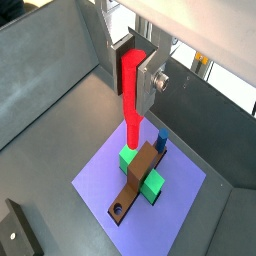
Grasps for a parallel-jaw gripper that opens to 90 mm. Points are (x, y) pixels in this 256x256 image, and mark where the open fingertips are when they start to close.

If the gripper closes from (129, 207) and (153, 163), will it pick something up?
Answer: No

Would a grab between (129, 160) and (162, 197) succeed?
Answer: Yes

